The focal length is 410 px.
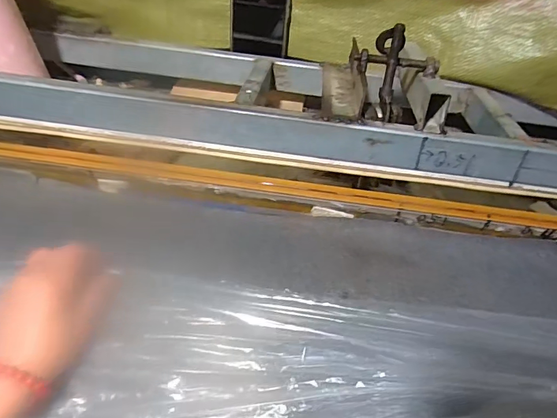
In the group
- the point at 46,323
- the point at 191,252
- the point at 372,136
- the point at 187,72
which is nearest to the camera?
the point at 46,323

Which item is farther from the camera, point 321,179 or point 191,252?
point 321,179

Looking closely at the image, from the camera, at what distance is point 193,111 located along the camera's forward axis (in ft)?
1.30

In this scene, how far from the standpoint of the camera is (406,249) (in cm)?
47.3

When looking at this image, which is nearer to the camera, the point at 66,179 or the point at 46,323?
the point at 46,323

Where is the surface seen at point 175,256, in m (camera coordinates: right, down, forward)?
(-0.108, 0.050, 0.433)

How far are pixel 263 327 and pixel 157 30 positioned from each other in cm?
43.9

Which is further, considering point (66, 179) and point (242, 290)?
point (66, 179)

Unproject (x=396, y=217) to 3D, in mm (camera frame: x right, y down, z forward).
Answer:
(138, 11, 465)

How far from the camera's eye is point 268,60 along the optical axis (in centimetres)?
53.2

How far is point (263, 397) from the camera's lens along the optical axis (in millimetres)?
344

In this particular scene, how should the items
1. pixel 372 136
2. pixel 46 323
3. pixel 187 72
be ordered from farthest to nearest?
1. pixel 187 72
2. pixel 372 136
3. pixel 46 323

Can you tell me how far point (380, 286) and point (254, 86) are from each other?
258mm

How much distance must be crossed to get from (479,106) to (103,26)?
0.53 metres

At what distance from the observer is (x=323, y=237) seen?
47.6 cm

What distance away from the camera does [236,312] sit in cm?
40.3

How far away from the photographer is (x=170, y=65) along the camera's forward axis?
577 millimetres

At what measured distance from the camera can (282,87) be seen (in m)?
0.56

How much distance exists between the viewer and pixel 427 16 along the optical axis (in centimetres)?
52.4

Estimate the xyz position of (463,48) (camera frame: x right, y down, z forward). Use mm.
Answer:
(240, -208, 517)

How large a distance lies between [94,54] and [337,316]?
1.574 feet

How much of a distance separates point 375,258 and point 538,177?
0.19m

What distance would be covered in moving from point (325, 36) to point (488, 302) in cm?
41.4
